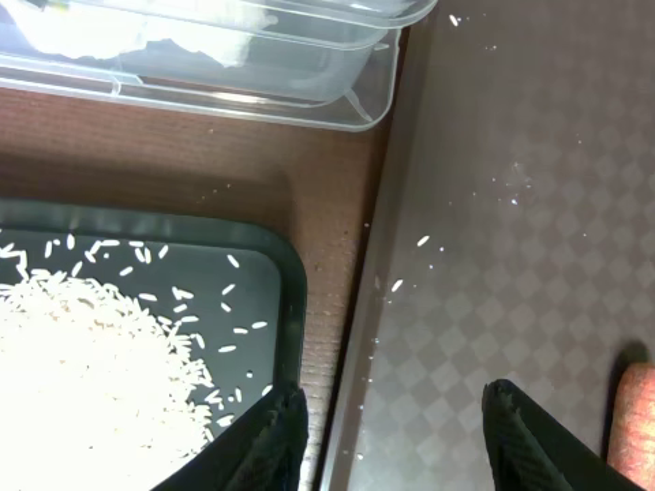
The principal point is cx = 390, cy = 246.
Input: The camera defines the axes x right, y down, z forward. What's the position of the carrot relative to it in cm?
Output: (12.5, 8.5, 21.7)
